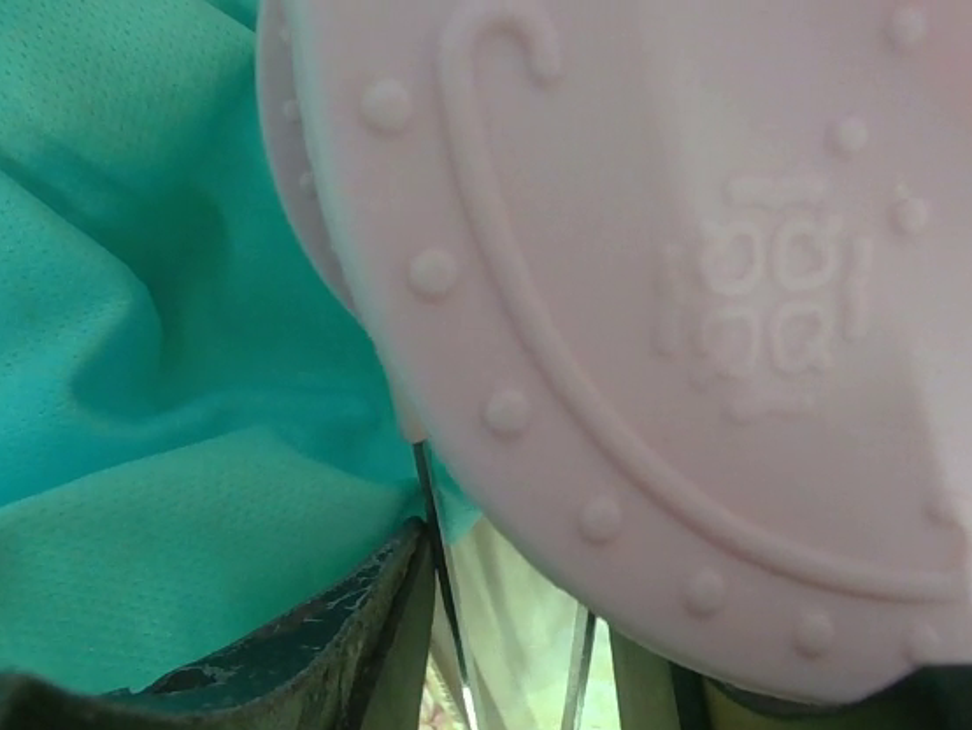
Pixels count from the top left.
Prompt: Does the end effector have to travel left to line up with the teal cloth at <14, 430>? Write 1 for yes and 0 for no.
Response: 1

